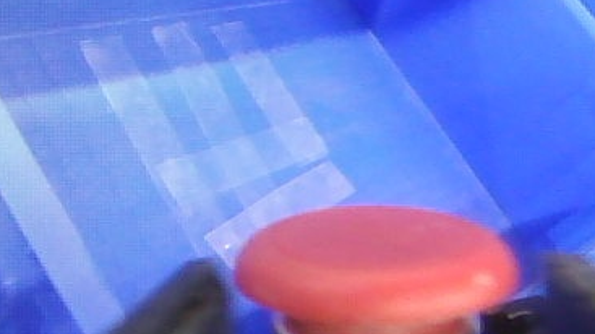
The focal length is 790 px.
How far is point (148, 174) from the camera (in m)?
0.488
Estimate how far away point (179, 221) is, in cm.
48.1
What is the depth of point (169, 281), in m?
0.110
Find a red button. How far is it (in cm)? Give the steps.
Location: (386, 268)
Edges: (237, 269), (516, 269)
Size in pixels = 516 - 237 = 279 px
Real size ≈ 3.9 cm
Depth = focal length × real size / size in pixels = 790 × 3.9 / 279 = 11.0 cm
